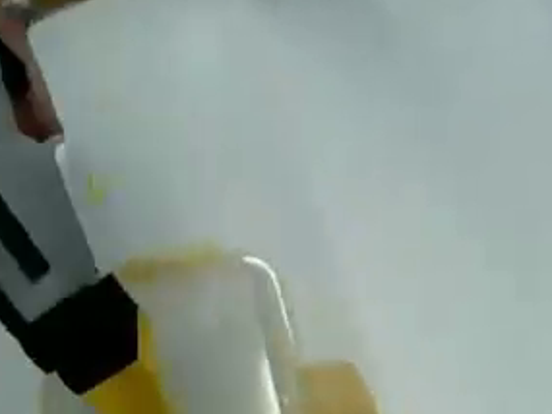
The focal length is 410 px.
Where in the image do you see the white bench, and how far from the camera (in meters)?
(514,190), 0.256 meters

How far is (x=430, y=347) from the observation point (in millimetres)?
201

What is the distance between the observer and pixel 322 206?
0.258m

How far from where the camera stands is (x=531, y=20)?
1.319 feet

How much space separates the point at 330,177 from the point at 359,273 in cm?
7.2

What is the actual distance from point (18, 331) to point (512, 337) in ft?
0.769

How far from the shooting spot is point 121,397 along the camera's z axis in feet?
0.304

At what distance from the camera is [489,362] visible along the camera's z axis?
0.192 meters

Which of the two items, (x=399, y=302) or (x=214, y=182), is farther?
(x=214, y=182)

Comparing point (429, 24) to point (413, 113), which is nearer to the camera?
point (413, 113)

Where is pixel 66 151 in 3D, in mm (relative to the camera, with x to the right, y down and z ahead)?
(-176, -53, 315)

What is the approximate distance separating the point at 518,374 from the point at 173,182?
0.823 ft

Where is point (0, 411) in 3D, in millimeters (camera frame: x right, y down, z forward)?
(-181, 122, 197)

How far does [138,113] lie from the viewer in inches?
12.96

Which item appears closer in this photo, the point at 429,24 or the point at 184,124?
the point at 184,124

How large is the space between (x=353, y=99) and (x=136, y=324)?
26.7 cm

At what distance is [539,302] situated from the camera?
0.208 metres

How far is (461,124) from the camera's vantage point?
0.962ft
